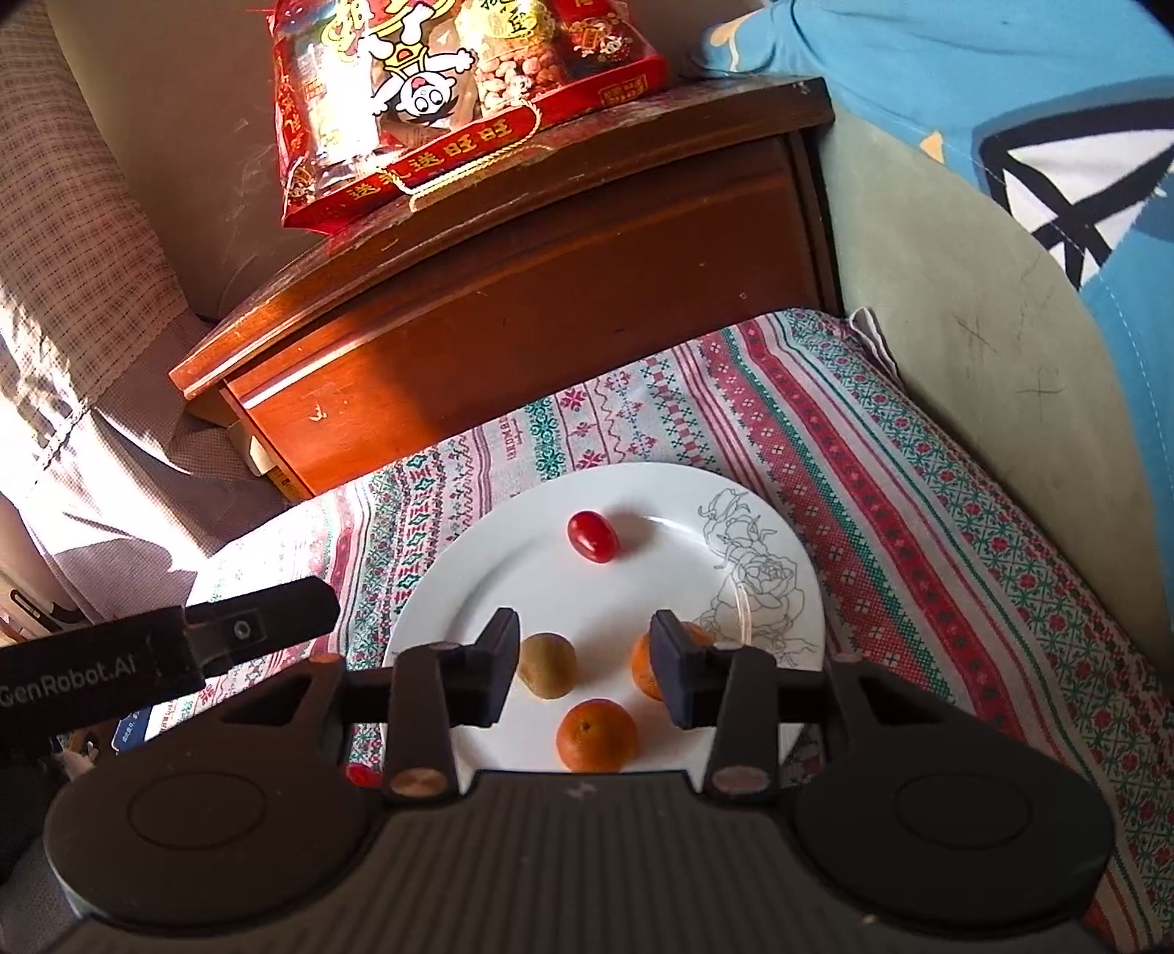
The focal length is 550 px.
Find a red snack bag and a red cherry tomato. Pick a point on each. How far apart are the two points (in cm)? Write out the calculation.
Red snack bag: at (456, 102), depth ≈ 38.9 cm
Red cherry tomato: at (593, 537), depth ≈ 25.9 cm
Gap in the image plane ≈ 38.9 cm
Depth gap = 38.9 - 25.9 = 13.0 cm
Total distance = √(gap in the image plane² + depth gap²) = √(38.9² + 13.0²) = 41.0 cm
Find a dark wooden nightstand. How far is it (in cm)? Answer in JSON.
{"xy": [529, 293], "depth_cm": 32.9}
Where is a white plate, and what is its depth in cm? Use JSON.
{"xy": [660, 500], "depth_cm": 27.1}
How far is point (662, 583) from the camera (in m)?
0.24
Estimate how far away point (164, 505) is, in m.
0.48
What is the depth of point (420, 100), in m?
0.38
